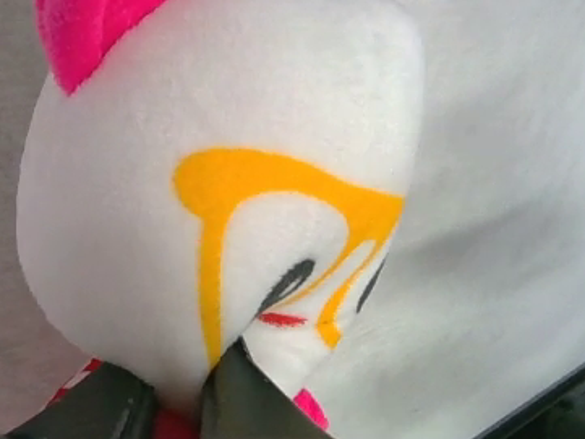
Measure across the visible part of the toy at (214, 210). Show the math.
True size ~ 6.9 cm
Opposite edges: (18, 200), (397, 220)
Size in the image = sqrt((397 - 18)**2 + (220 - 200)**2) = 380 px
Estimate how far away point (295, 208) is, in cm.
10.1
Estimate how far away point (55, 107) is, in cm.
10.0
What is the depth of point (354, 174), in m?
0.10
